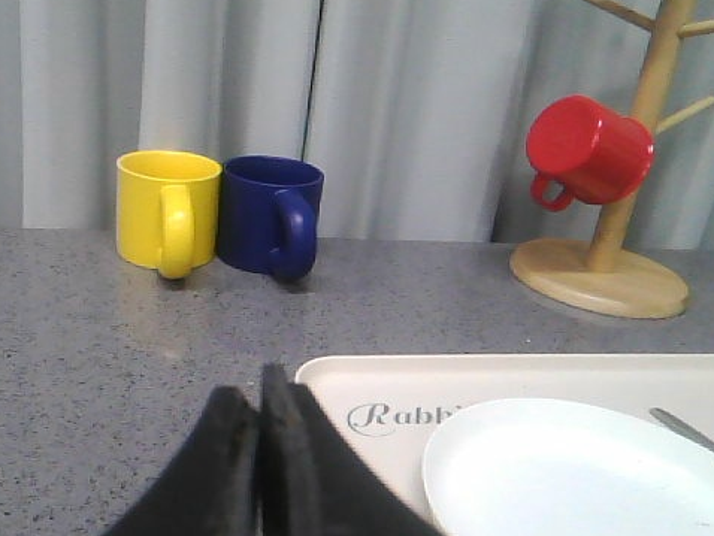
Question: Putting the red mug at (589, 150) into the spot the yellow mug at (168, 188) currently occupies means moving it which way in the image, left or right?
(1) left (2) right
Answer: 1

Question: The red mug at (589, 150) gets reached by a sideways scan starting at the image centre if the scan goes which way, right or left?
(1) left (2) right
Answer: 2

